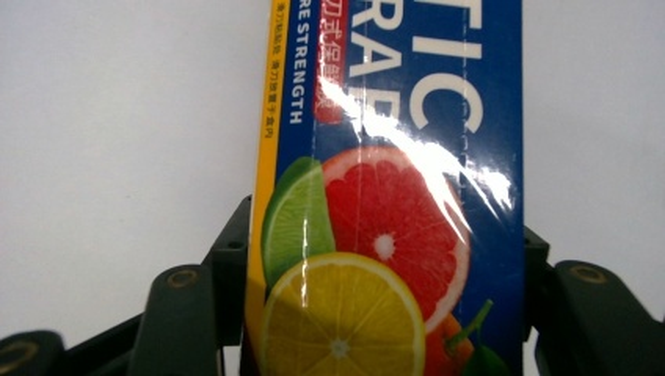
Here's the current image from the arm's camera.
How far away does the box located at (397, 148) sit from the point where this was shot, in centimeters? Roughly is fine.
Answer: Its depth is about 7 centimeters.
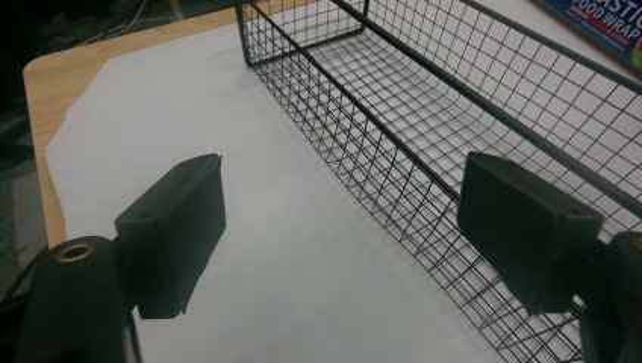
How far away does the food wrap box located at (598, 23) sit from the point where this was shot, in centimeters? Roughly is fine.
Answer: Its depth is about 37 centimeters.
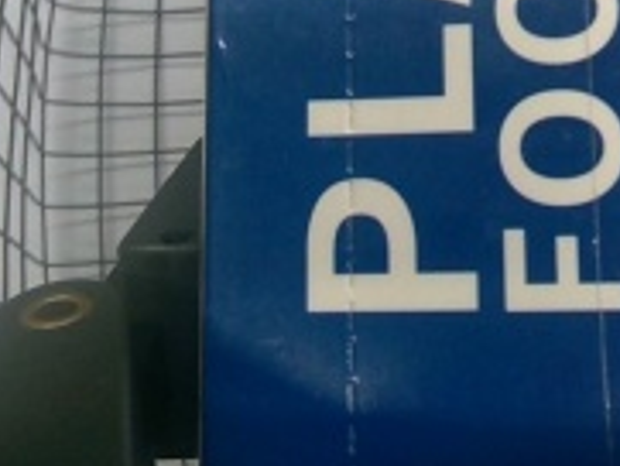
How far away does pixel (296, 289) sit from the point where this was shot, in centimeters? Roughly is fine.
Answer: Its depth is about 7 centimeters.
